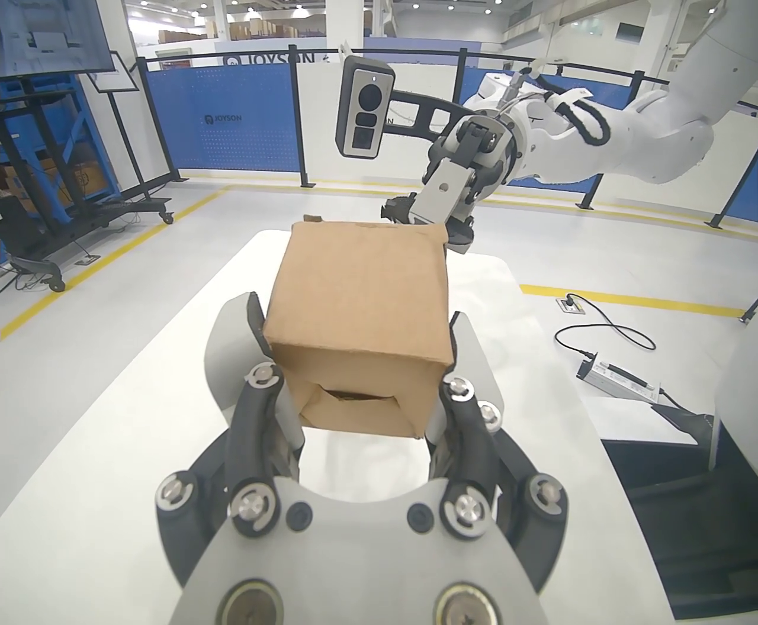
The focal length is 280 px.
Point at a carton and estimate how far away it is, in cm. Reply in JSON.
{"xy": [361, 308], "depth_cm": 10.5}
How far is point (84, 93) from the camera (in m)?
2.04
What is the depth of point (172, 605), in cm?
18.5
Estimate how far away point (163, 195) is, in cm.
277.6
